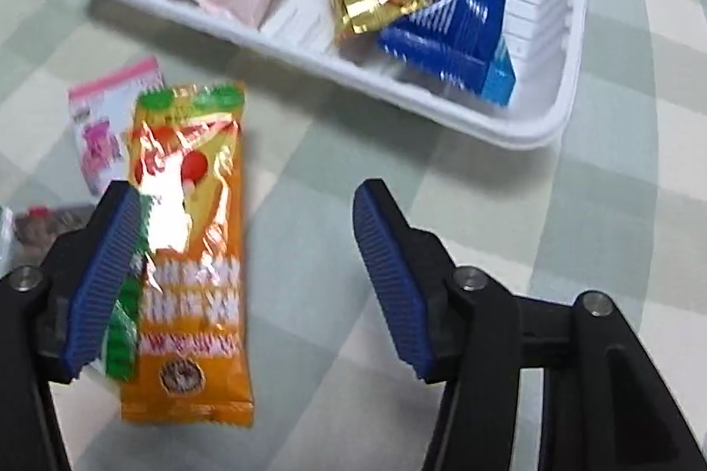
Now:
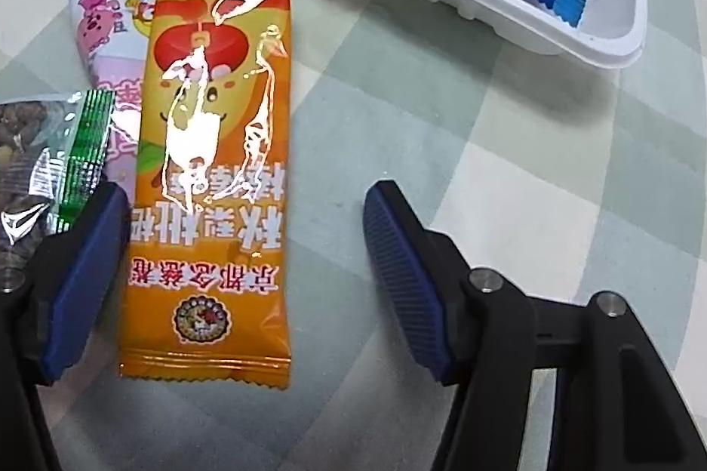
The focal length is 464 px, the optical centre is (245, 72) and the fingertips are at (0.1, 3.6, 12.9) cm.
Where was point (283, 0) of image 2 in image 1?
[233, 126]
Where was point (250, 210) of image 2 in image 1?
[213, 294]
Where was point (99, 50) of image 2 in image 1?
[100, 173]
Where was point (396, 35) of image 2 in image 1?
[344, 134]
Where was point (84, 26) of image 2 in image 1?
[87, 154]
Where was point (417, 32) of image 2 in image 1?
[363, 128]
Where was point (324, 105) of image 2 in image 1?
[280, 203]
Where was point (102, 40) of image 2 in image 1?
[103, 165]
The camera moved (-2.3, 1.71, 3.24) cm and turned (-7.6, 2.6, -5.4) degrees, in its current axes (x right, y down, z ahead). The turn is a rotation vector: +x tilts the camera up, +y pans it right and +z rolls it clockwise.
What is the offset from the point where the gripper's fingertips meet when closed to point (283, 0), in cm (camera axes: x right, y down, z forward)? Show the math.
Same point in image 1: (233, 126)
Lens distortion: small
Corrected for the turn = (233, 126) rotated by (7.6, -2.6, 5.4) degrees = (210, 62)
Shift in x = 210 - 283 = -73 px
Pixels from centre = 210 - 245 = -35 px
Depth = (focal length * move right - pixels from centre * move ahead) / shift = (464 * (-2.3) - (-35) * 3.24) / (-73) = (-1067.2 - (-113.4)) / (-73) = -953.8 / (-73) = 13.1 cm
Right of the camera = (x - centre x) * depth / focal length = (283 - 245) * 13.1 / 464 = 1.1 cm
Down from the camera = (y - centre y) * depth / focal length = (0 - 72) * 13.1 / 464 = -2.0 cm
Offset = (right, down, depth) - fingertips = (1.1, -2.0, 13.1) - (0.1, 3.6, 12.9) = (1.0, -5.6, 0.2) cm
Between the fingers? no
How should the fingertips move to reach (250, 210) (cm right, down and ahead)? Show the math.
Same point in image 1: (213, 294)
Lens distortion: too large to triangulate
Estimated depth ~ 10.9 cm
Right of the camera ~ 0.1 cm
Down from the camera ~ 3.4 cm
Offset = (right, down, depth) - fingertips = (0.1, 3.4, 10.9) - (0.1, 3.6, 12.9) = (0.0, -0.2, -2.0) cm
Between the fingers? yes
